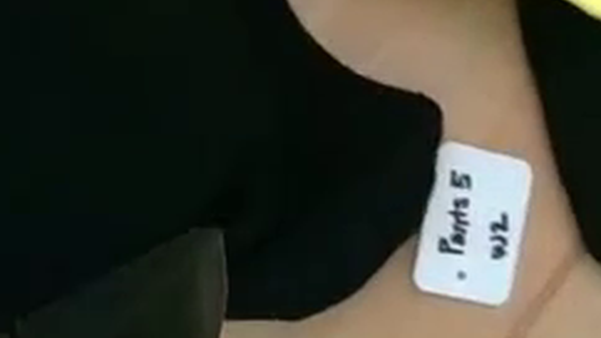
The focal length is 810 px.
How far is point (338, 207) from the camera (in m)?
0.25
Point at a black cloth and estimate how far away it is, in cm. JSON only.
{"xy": [65, 83], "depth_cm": 21.8}
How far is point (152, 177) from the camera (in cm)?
22.8
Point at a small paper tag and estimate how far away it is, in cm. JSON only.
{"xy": [473, 227], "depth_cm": 27.6}
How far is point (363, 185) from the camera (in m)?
0.26
